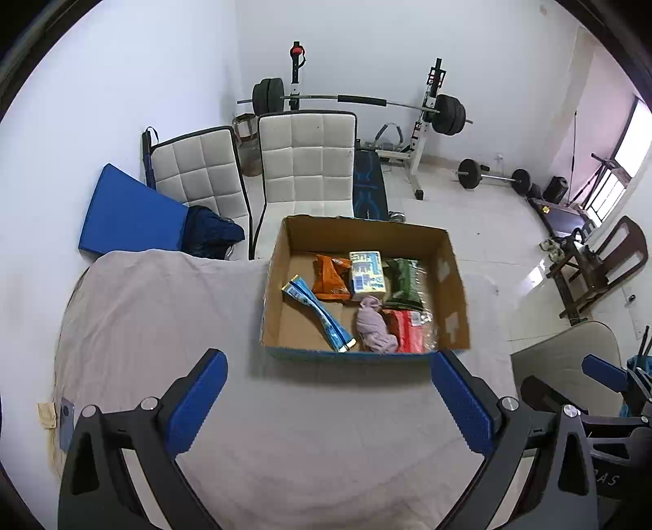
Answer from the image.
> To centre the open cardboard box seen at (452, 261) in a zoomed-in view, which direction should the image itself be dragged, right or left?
Left
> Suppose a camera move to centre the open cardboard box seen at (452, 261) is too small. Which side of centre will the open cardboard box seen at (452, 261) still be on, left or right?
Right
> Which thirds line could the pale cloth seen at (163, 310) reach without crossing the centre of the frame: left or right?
Left
